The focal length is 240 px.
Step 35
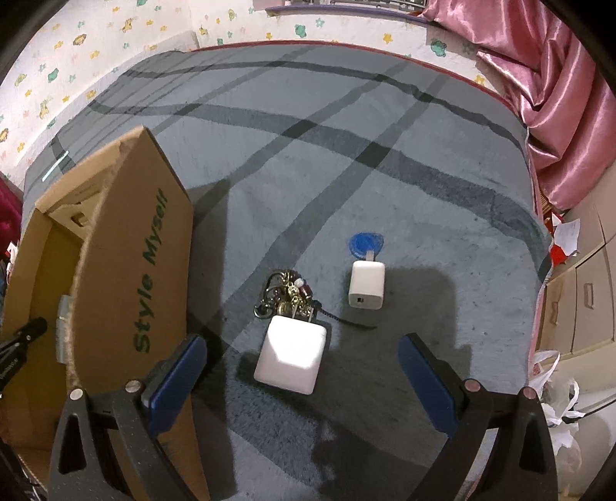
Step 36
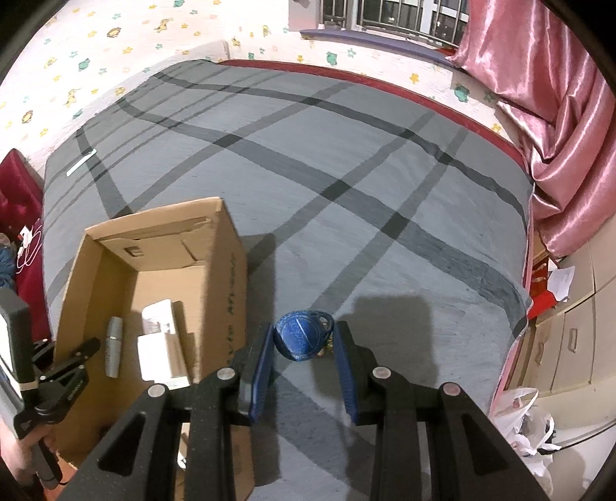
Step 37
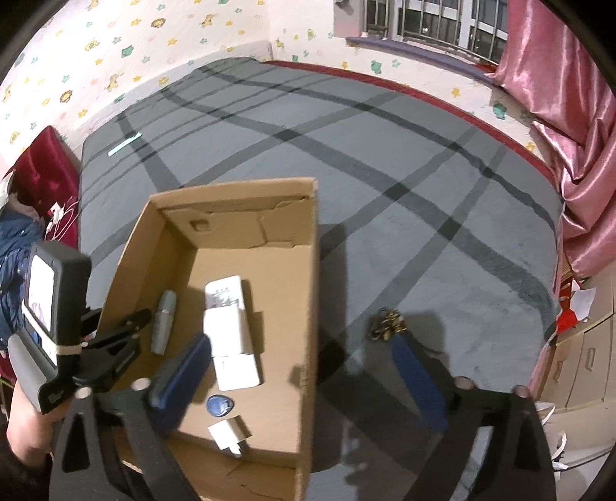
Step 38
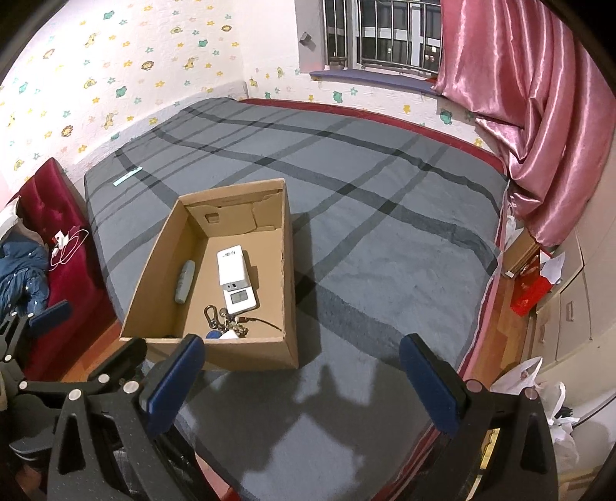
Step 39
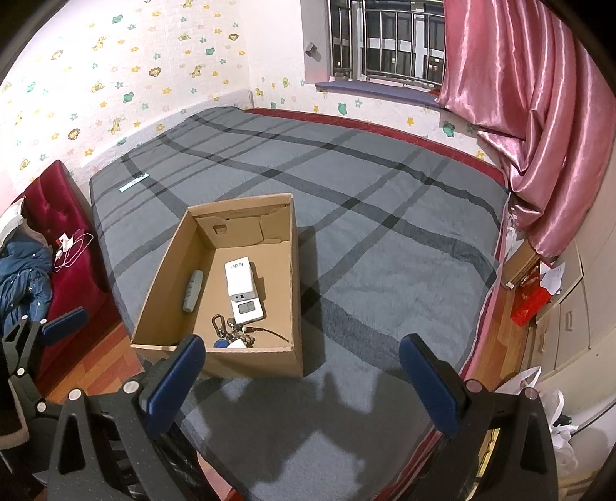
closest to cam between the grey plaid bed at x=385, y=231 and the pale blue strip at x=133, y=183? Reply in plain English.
I'd say the grey plaid bed.
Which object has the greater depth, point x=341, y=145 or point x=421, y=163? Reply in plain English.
My answer is point x=341, y=145.
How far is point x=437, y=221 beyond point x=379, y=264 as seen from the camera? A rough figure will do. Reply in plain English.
The gap is 7 cm.
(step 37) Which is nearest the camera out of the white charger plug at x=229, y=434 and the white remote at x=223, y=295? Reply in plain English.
That's the white charger plug.
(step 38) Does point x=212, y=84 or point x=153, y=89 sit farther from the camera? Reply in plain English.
Point x=212, y=84, it's more distant.
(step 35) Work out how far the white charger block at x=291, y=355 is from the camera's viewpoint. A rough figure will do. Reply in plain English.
Maybe 16 cm.
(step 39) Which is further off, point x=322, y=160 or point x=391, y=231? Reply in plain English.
I think point x=322, y=160.
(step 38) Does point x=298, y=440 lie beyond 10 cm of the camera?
yep
